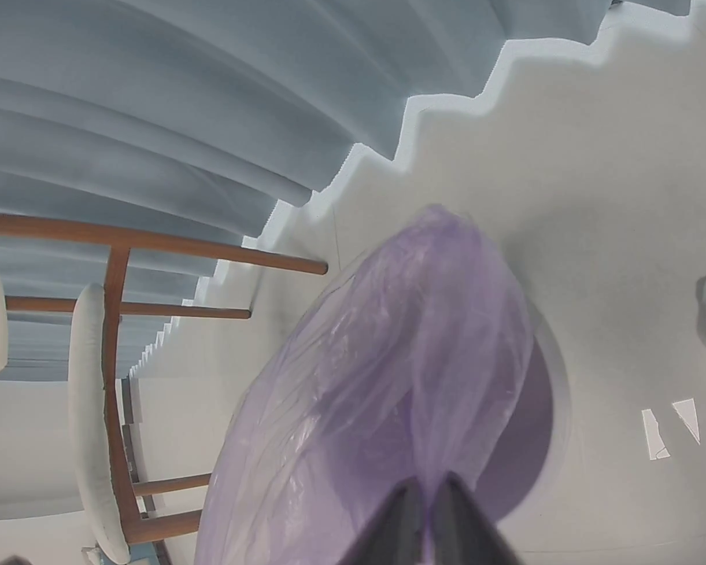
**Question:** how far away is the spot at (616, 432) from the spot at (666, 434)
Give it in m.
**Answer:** About 0.067 meters.

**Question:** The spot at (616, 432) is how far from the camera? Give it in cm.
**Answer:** About 24.2 centimeters.

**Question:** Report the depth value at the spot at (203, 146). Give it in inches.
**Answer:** About 19.9 inches.

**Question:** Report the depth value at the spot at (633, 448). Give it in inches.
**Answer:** About 8.7 inches.

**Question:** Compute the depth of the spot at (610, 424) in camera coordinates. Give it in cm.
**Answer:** About 25.0 centimeters.

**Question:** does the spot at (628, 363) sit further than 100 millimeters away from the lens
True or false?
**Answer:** True.

